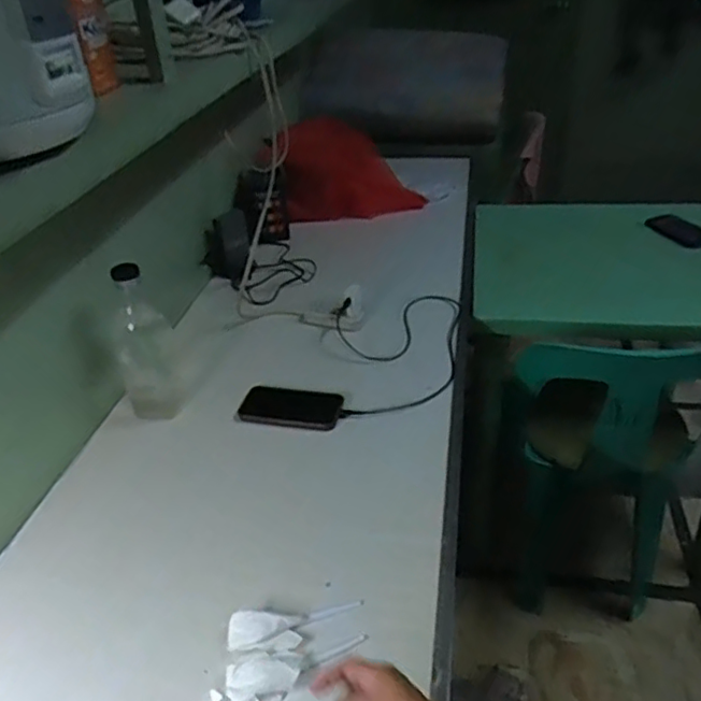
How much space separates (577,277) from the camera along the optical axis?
157.0 centimetres

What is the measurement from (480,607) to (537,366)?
664 mm

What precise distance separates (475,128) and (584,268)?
70.6 cm

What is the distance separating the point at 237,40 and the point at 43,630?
2.939 feet

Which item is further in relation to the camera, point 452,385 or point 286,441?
point 452,385

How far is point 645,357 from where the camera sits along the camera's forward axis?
1042 millimetres

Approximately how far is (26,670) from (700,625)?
129.1 cm

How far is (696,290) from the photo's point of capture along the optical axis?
1411 mm

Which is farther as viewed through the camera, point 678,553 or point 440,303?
point 678,553

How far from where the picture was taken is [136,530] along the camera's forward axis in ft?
2.803

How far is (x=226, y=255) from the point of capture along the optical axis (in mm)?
1490

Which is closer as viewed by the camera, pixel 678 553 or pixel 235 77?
pixel 235 77

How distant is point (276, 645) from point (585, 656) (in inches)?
38.71

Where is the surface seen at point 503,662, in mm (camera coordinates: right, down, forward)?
(332, 678, 1424)

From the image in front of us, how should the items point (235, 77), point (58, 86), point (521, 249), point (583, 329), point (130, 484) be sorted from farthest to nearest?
point (521, 249)
point (583, 329)
point (235, 77)
point (130, 484)
point (58, 86)

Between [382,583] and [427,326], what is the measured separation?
58.3 cm

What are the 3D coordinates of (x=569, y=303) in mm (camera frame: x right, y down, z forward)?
(540, -115, 1620)

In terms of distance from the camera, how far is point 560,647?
1426 millimetres

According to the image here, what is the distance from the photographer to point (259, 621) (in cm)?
71.3

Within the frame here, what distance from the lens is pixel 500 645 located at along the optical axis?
56.96 inches

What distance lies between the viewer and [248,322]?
1259 mm

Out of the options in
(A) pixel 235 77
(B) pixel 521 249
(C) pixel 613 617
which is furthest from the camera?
(B) pixel 521 249

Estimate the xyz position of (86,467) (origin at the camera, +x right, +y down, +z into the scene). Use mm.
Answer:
(-385, 170, 957)
